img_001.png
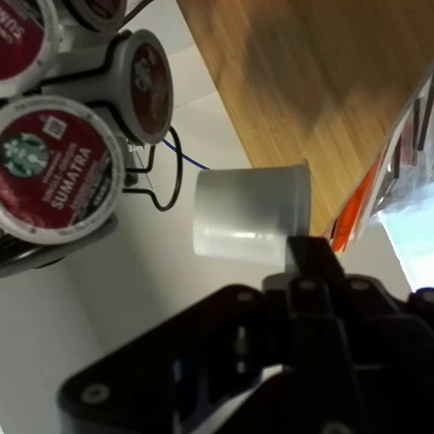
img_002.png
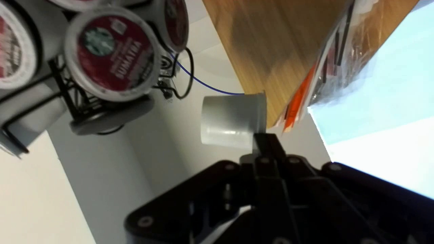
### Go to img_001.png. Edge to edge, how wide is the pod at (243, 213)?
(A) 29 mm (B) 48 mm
B

